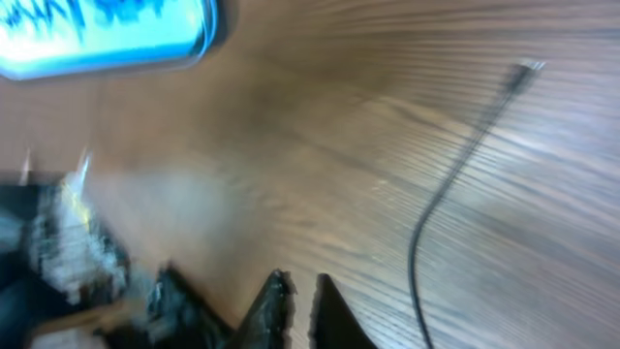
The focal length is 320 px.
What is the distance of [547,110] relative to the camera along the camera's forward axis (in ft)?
0.82

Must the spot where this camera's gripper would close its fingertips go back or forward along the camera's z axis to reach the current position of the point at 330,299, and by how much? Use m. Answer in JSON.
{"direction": "back", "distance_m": 0.017}

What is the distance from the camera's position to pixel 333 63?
1.201 ft

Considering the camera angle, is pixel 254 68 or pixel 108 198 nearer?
pixel 254 68

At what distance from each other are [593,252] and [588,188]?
4.8 centimetres

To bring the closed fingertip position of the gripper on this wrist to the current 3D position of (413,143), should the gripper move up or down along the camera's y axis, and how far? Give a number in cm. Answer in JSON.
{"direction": "up", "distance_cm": 6.4}

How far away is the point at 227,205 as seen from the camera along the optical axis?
46.2 cm

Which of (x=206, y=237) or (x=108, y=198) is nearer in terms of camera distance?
(x=206, y=237)

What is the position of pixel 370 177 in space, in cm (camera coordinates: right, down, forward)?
(6.7, 0.5, 33.5)

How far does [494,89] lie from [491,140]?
44mm

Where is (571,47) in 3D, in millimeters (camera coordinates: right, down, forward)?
(206, -98, 243)

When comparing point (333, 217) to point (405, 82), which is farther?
point (333, 217)

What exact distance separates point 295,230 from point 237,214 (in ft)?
0.34

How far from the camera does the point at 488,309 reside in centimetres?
26.9

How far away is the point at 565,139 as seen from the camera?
0.798ft

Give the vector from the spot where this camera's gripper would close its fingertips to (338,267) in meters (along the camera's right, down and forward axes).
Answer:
(0.035, 0.071, 0.259)

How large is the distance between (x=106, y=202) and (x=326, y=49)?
0.60 m

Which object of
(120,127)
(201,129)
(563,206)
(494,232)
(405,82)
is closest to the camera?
(563,206)

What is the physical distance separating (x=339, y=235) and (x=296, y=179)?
8.7 cm

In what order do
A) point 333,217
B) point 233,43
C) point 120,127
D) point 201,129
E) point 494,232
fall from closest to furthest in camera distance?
point 494,232 → point 333,217 → point 233,43 → point 201,129 → point 120,127

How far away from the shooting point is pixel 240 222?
445 mm

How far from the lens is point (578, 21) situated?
0.24m

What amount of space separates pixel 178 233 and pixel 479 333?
0.45 metres

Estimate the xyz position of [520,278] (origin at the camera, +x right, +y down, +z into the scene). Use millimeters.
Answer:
(176, 87, 257)

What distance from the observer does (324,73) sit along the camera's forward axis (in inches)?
14.71

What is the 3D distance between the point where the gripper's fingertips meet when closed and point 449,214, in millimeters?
235

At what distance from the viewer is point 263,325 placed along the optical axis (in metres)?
0.06
